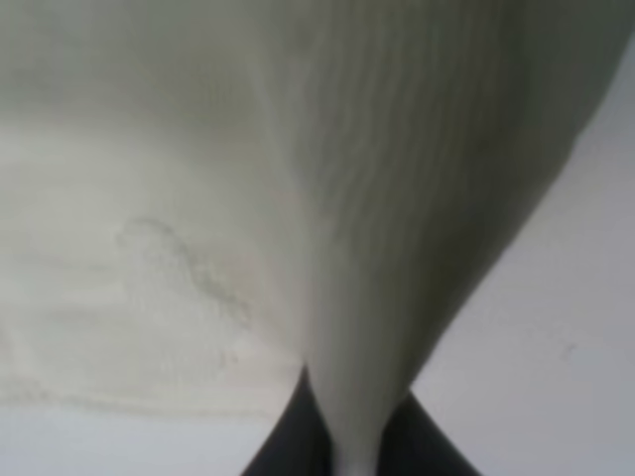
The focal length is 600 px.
> If I drew a straight line from the point at (604,281) to the point at (625,237), how long would it be, in cm? Write numbers in words.
one centimetre
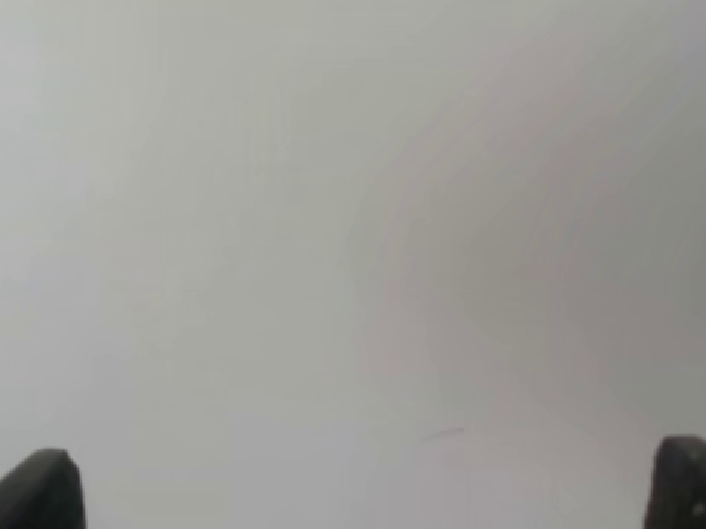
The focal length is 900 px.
> If I drew a straight line from the point at (310,254) to the point at (653,142), how long would it be, in cm? Write numbers in words.
eight centimetres
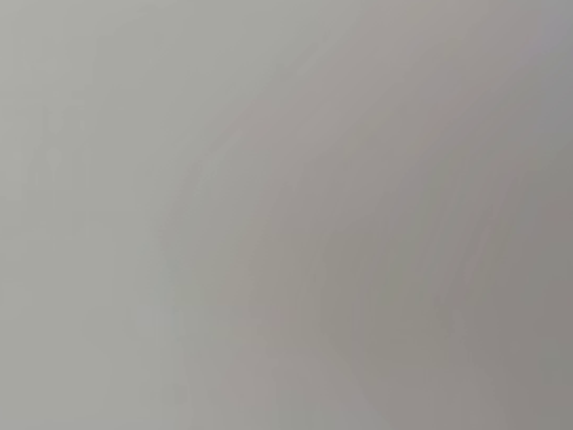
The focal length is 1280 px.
> If I drew a straight line from the point at (470,277) to the point at (517,26), how long would it be, in cm? Write numbers in words.
four centimetres
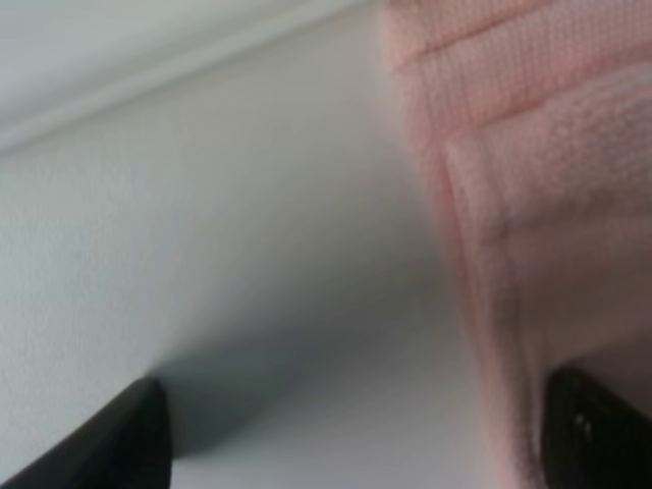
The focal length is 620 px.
> If I drew a straight line from the point at (537,289) to the point at (326,251), how long would it be, in cm? Write numbers in words.
four centimetres
